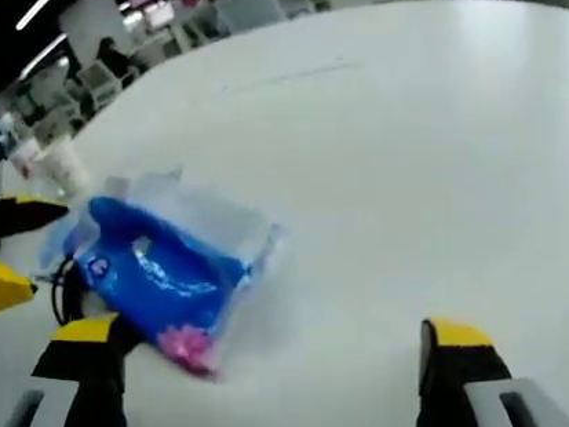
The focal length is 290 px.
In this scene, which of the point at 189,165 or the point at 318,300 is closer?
the point at 318,300

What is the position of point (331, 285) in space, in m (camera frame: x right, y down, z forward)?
(0.028, 0.044, 0.172)

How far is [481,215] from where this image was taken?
0.554ft

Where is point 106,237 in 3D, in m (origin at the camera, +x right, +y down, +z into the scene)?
(-0.130, 0.020, 0.186)

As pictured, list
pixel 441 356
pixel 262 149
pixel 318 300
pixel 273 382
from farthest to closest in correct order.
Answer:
pixel 262 149 → pixel 318 300 → pixel 273 382 → pixel 441 356

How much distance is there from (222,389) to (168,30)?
3882mm

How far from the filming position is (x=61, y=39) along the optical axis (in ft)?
10.115

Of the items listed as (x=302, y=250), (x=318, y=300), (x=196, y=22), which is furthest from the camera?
(x=196, y=22)

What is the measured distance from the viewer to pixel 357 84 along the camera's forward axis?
34.4 centimetres

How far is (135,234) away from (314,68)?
0.379 metres

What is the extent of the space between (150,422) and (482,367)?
175 mm

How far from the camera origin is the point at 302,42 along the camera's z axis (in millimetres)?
565

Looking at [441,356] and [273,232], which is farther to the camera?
[273,232]

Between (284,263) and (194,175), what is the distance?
160 millimetres

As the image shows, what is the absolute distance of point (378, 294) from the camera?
16.0 centimetres

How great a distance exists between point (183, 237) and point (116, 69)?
3.231 meters

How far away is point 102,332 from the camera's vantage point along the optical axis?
0.083 meters

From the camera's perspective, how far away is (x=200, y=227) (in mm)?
167

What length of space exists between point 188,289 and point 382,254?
0.120m

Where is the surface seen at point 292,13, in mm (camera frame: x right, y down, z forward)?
(106, -1946, 2368)

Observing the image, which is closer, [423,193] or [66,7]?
[423,193]

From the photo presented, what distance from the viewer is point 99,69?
7.564 ft

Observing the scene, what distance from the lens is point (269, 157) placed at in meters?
0.282
